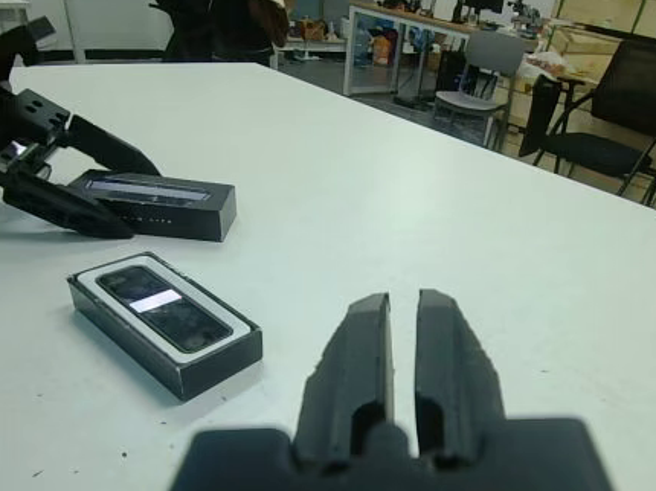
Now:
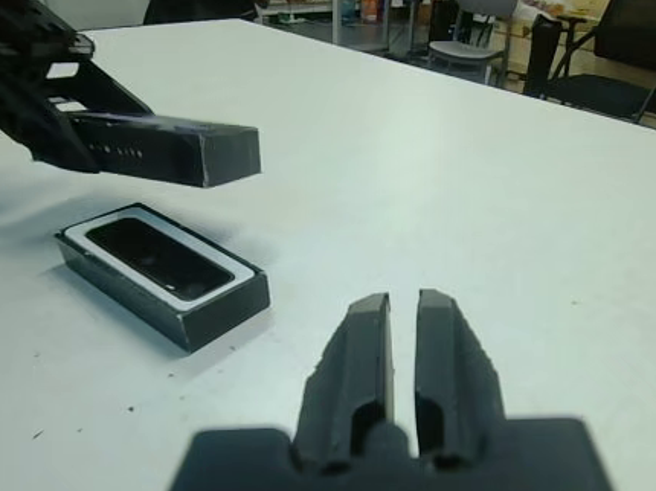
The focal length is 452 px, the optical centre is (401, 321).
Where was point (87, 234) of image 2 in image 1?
[98, 280]
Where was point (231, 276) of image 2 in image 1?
[229, 331]
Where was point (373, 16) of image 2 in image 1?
[384, 59]
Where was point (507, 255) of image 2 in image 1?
[487, 321]
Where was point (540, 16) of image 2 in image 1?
[542, 75]
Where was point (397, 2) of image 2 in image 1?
[408, 48]
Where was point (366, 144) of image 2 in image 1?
[366, 200]
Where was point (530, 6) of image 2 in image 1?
[533, 65]
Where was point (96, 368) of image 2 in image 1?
[95, 412]
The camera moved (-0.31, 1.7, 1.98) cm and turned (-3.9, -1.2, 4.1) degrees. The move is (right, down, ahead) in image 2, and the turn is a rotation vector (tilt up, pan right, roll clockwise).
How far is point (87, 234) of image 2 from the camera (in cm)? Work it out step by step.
Match in image 1: (98, 280)
Lens distortion: small
With the camera's turn undone = (98, 280) rotated by (3.9, 1.2, -4.1) degrees = (106, 271)
Disparity in y = 271 - 234 = 37 px
Pixels from centre = 271 - 321 = -50 px
Depth = (focal length * move down - pixels from centre * move ahead) / disparity = (452 * 1.7 - (-50) * 1.98) / 37 = (768.4 - (-99)) / 37 = 867.4 / 37 = 23.4 cm
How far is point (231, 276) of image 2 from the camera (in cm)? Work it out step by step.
Match in image 1: (229, 331)
Lens distortion: small
With the camera's turn undone = (229, 331) rotated by (3.9, 1.2, -4.1) degrees = (240, 312)
Disparity in y = 312 - 276 = 36 px
Pixels from centre = 312 - 321 = -9 px
Depth = (focal length * move down - pixels from centre * move ahead) / disparity = (452 * 1.7 - (-9) * 1.98) / 36 = (768.4 - (-17.82)) / 36 = 786.22 / 36 = 21.8 cm
